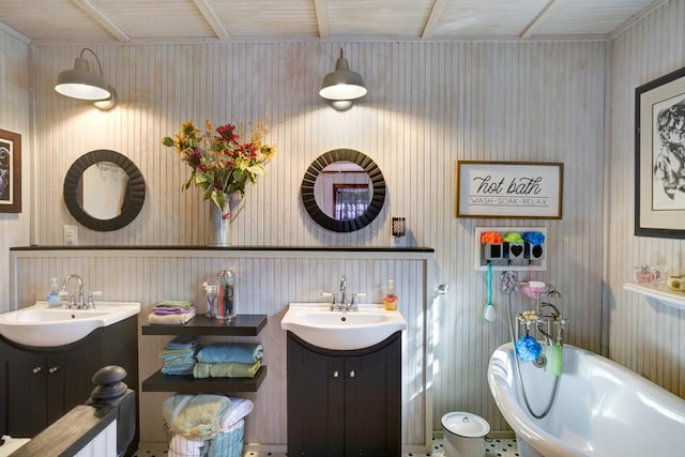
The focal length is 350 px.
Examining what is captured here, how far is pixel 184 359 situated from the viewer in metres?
2.08

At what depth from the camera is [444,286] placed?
240 cm

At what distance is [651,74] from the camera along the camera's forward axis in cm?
210

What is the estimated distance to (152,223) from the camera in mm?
2502

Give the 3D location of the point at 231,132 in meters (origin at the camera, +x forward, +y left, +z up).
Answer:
(2.21, 0.71, 0.62)

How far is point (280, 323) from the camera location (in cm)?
213

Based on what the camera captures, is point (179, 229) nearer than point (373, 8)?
No

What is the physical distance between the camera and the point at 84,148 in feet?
8.23

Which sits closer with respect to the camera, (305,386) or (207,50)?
(305,386)

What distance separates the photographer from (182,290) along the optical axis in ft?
7.50

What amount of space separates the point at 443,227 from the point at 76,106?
2.79m

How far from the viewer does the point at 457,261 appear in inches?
96.1

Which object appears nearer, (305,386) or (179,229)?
(305,386)

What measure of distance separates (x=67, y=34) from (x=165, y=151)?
1.02 metres

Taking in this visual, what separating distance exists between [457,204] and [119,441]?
86.0 inches

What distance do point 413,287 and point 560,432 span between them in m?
1.23

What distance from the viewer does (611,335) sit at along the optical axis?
2.39m

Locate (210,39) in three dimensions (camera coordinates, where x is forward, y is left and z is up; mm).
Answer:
(2463, 940, 1347)

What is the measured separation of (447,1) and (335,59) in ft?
2.63

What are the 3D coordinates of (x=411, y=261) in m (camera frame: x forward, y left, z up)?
(2.26, -0.45, -0.22)

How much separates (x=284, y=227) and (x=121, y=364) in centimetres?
132
